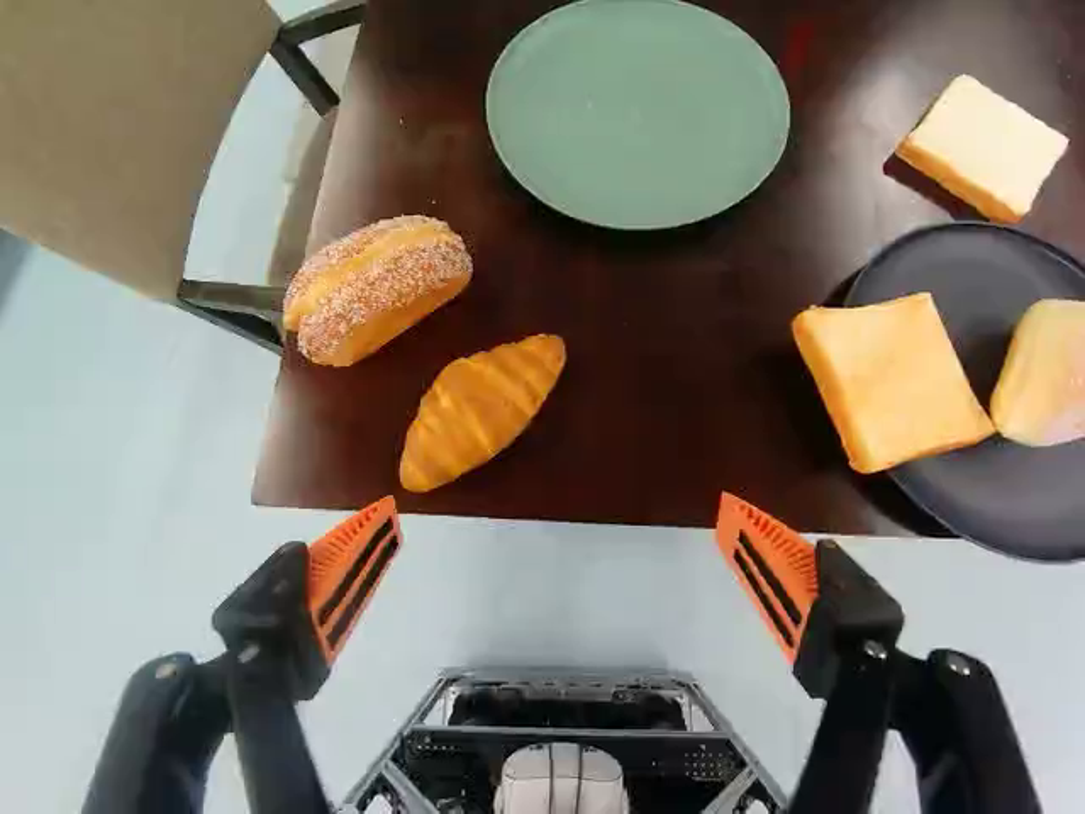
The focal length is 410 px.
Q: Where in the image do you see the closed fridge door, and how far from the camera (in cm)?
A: I can't tell, because I don't see any closed fridge door.
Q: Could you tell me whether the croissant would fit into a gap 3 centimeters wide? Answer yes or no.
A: no
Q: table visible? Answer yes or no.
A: yes
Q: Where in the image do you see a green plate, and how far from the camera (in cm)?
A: (636, 112), 34.4 centimeters
